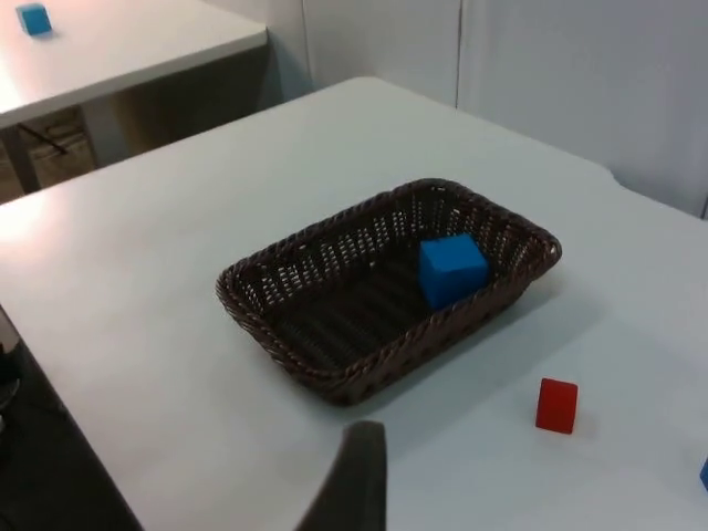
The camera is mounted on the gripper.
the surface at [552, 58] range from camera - 866 mm
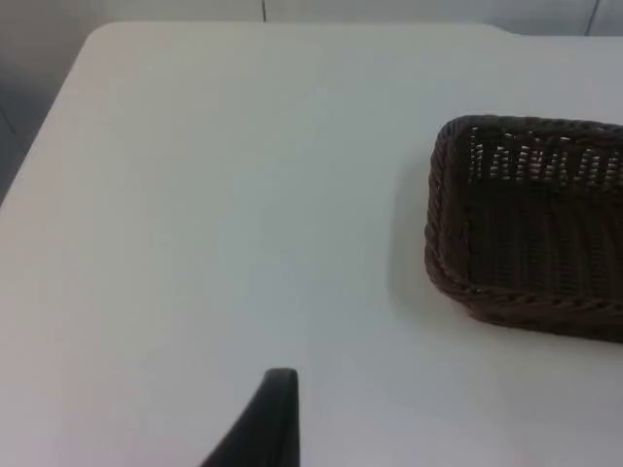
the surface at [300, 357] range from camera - 441 mm
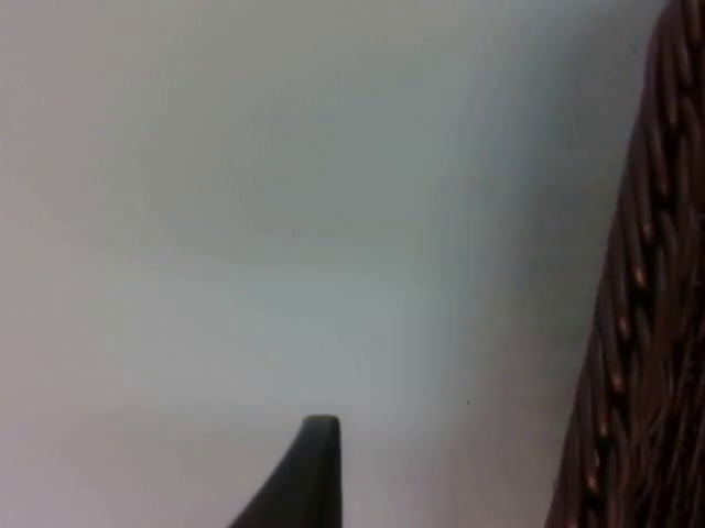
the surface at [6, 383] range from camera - 265 mm
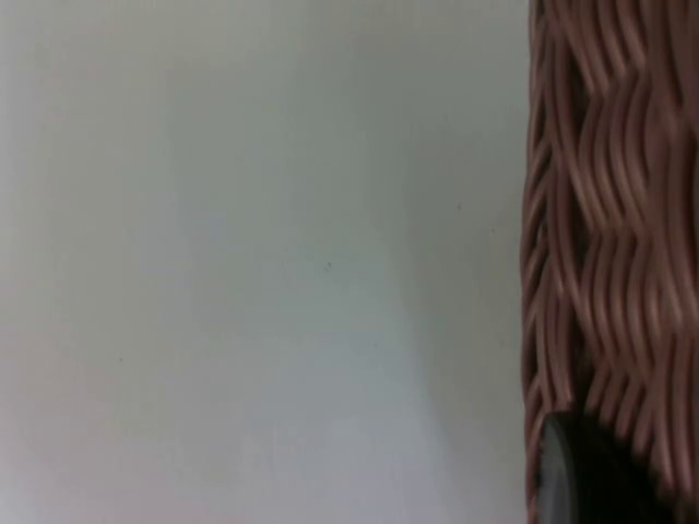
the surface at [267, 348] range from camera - 243 mm
